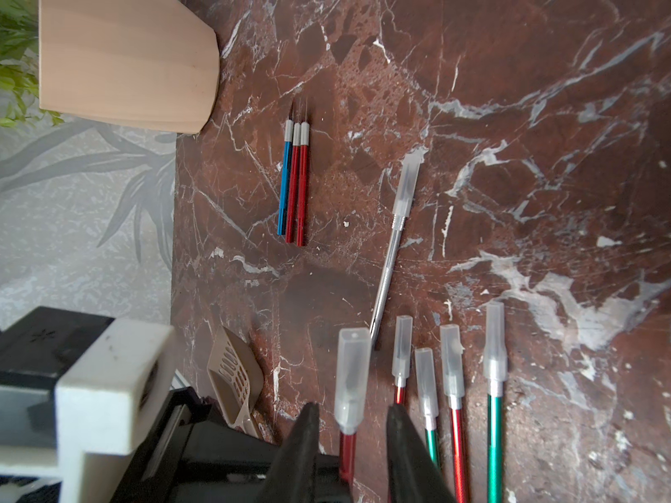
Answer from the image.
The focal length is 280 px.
[request] Of the two, the spot at column 139, row 385 and the capped silver knife at column 393, row 244, which is closest to the camera?
[reply] The spot at column 139, row 385
[request] Of the two, the spot at column 43, row 425 and the spot at column 612, row 486, which is closest to the camera?
[reply] The spot at column 43, row 425
[request] Of the two, the spot at column 241, row 137 and the spot at column 463, row 153, which is closest to the camera?
[reply] The spot at column 463, row 153
[request] Of the two, the spot at column 513, row 22 and the spot at column 327, row 331, which is closest to the camera?
[reply] The spot at column 513, row 22
[request] For the log: distance between the spot at column 463, row 153 and the capped silver knife at column 393, row 244?
[reply] 2.9 inches
